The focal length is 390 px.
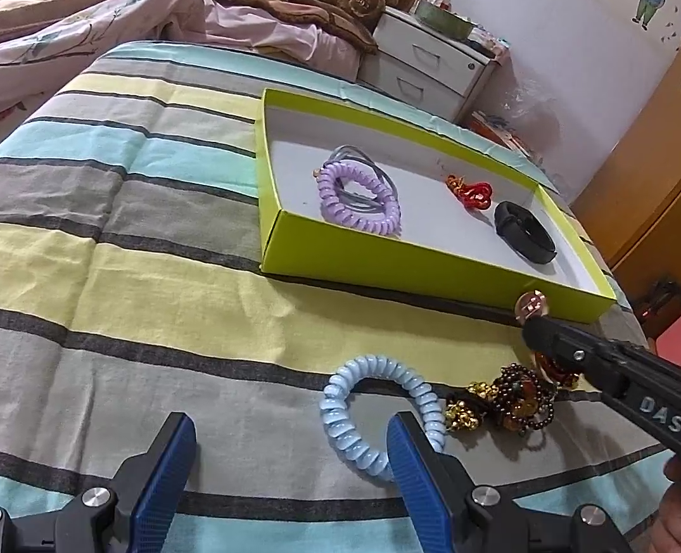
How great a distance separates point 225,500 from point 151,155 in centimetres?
18.5

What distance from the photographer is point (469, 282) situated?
202 millimetres

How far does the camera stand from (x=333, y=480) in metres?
0.122

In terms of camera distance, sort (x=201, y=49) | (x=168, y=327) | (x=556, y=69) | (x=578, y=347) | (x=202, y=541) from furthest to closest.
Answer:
(x=556, y=69) > (x=201, y=49) > (x=578, y=347) > (x=168, y=327) > (x=202, y=541)

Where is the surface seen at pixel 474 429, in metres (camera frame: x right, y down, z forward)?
(0.061, 0.066, 0.157)

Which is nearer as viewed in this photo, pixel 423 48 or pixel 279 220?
pixel 279 220

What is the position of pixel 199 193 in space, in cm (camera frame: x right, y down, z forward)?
(-7.3, -4.5, 19.2)

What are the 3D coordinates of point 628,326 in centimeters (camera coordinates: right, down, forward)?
(30.0, 4.1, 31.9)

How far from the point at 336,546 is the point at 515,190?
0.349 metres

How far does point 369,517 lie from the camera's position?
117 millimetres

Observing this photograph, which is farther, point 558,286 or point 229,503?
point 558,286

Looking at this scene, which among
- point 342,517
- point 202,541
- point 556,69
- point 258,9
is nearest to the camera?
point 202,541

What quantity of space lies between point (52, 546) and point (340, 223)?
189mm

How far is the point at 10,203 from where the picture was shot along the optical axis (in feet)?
0.439

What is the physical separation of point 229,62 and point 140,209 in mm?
260

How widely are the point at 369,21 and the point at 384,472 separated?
1.423 m

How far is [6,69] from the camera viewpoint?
323 mm

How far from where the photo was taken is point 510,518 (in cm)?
6.5

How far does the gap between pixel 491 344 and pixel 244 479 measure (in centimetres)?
15.4

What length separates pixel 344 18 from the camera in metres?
1.152

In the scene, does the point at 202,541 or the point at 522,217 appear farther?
the point at 522,217

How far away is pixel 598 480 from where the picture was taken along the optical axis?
17.1 centimetres

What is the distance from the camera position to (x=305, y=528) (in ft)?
0.349
